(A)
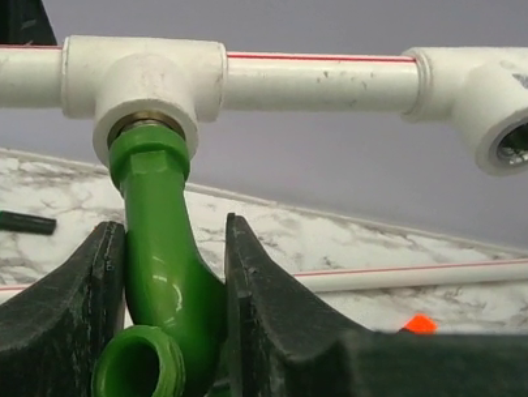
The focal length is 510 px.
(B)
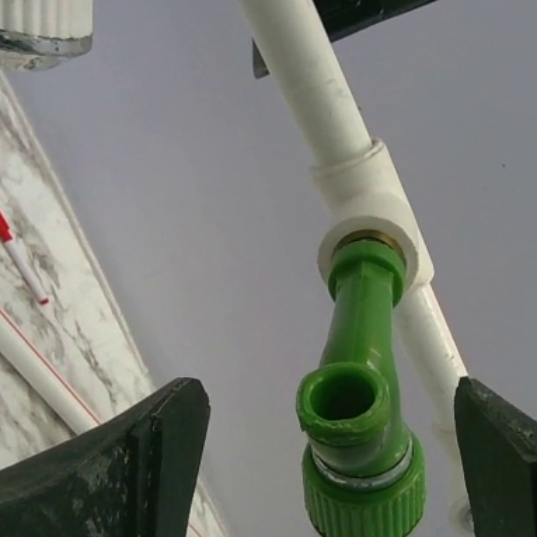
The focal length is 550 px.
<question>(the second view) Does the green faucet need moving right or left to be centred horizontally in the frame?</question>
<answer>left</answer>
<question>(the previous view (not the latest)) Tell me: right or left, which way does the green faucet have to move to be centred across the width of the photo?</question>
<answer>right</answer>
